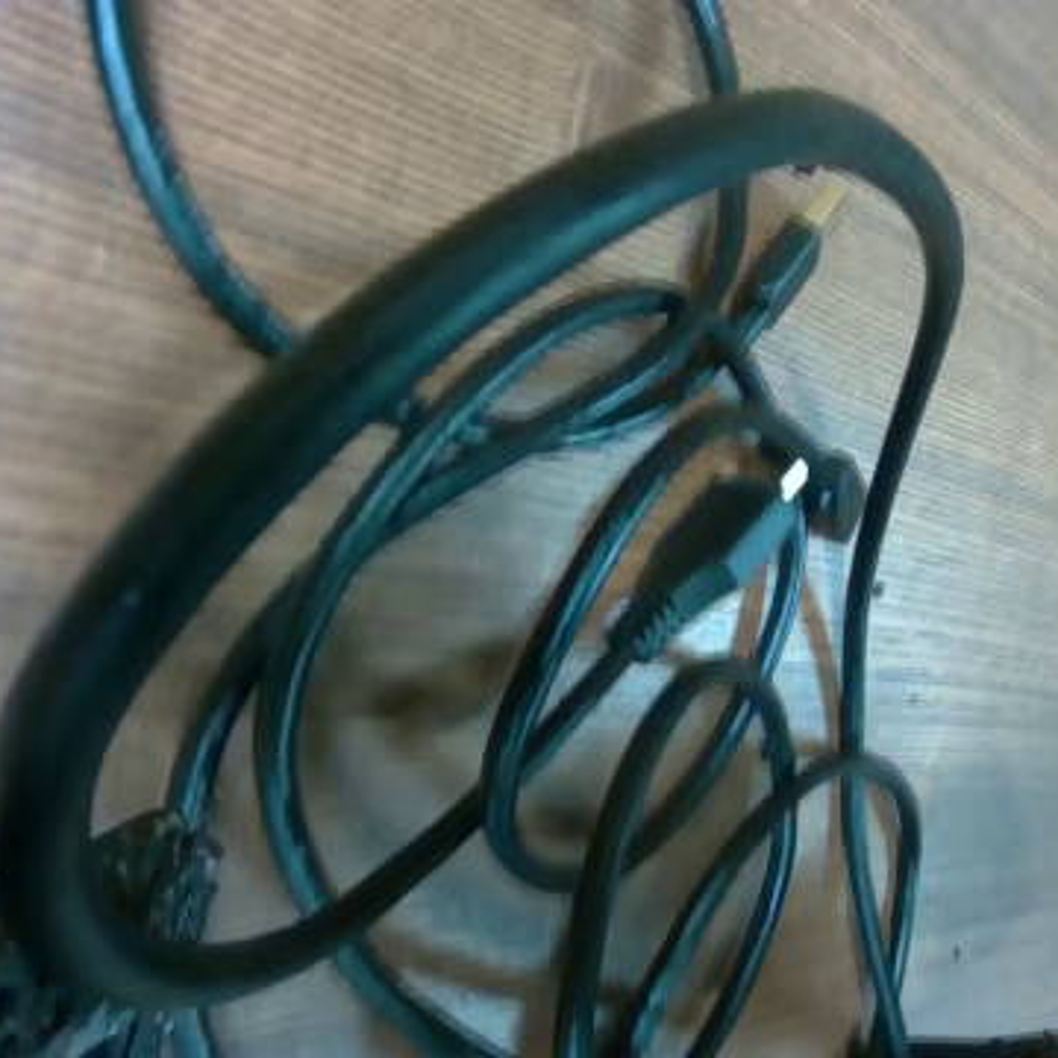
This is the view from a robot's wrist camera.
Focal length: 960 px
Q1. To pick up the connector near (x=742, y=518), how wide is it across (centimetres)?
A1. 1.8 cm.

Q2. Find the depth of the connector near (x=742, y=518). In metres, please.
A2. 0.187 m.

